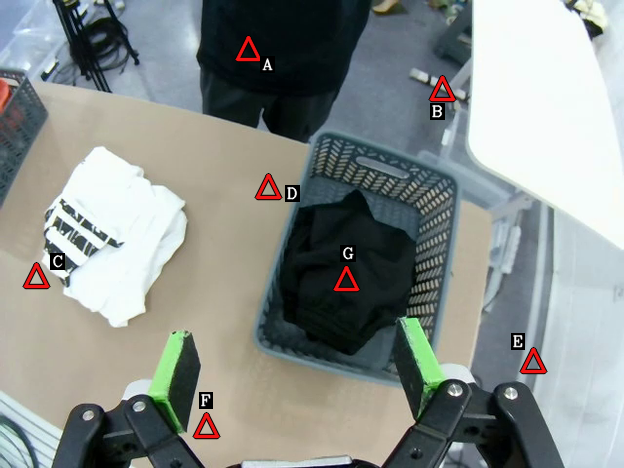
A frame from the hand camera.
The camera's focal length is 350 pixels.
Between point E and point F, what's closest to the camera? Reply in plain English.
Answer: Point F is closest.
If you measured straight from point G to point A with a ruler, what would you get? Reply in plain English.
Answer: Straight line: 19.2 inches.
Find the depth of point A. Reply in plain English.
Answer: Looks like 23.7 inches.
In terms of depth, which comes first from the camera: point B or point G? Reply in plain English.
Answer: I'd say point G.
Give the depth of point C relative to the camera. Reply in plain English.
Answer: Roughly 18.5 inches.
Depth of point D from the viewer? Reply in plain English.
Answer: It's 22.2 inches away.
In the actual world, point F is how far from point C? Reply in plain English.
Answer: Somewhere around 14.8 inches.
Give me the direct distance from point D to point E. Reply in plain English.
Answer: Estimated: 62.8 inches.
